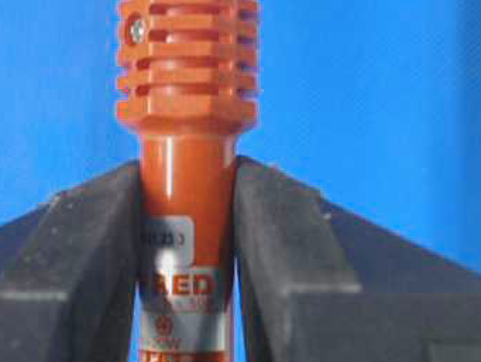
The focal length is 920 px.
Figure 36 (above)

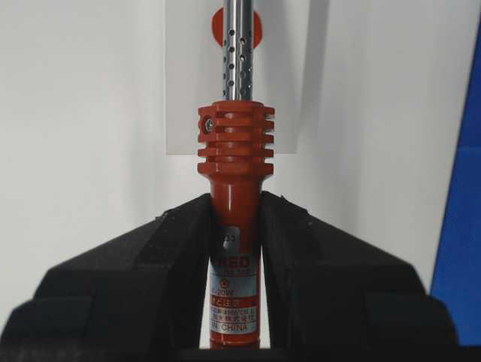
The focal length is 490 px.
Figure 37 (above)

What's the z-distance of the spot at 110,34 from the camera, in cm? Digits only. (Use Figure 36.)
23.7
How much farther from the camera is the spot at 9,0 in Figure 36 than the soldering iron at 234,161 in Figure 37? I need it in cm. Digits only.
9.4
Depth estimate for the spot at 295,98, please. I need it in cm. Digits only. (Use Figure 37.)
20.3
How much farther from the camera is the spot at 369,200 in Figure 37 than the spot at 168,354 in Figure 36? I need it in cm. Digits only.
9.5
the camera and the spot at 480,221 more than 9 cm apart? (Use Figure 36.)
Yep
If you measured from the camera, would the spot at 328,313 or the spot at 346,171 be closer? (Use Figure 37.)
spot at 328,313
